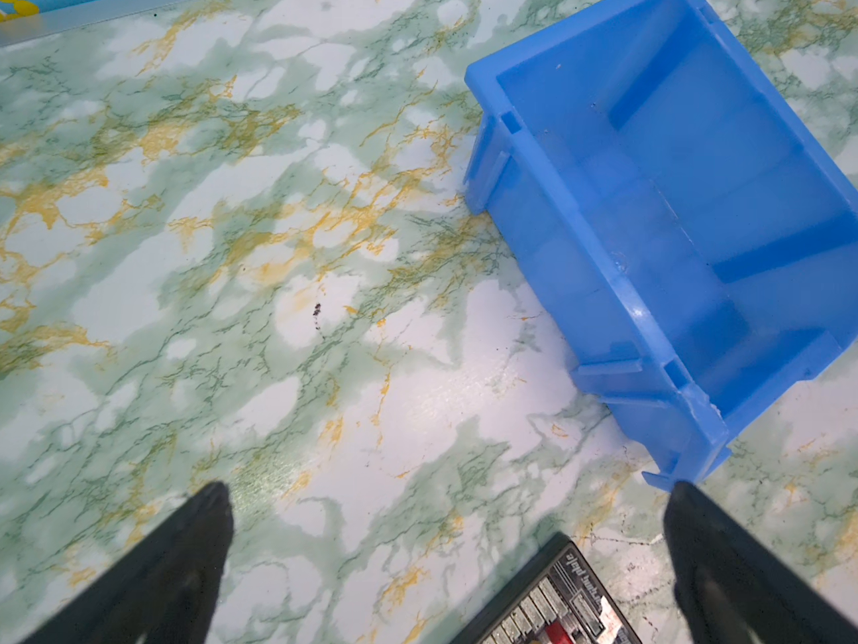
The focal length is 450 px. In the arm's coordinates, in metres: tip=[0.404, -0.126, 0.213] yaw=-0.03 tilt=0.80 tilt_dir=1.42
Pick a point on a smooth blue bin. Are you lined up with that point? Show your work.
Smooth blue bin: pixel (711, 262)
Going straight down, the gripper lands at: (389, 451)
Error right in the image ~ 0.237 m
Error up in the image ~ 0.121 m
Image right, in the arm's axes = (cos(yaw), sin(yaw)) = (cos(-0.03), sin(-0.03)) = (1.000, -0.030)
Image up, in the arm's axes = (-sin(yaw), cos(yaw)) = (0.030, 1.000)
Move = error right * image right + error up * image up = 0.237 * (1.000, -0.030) + 0.121 * (0.030, 1.000) = (0.241, 0.114) m
Target = tip + move = (0.404, -0.126) + (0.241, 0.114) = (0.645, -0.012) m
Length of the move = sqrt(0.241**2 + 0.114**2) = 0.267 m
Lined up (within 0.02 m)? 0.267 >= 0.02, so no
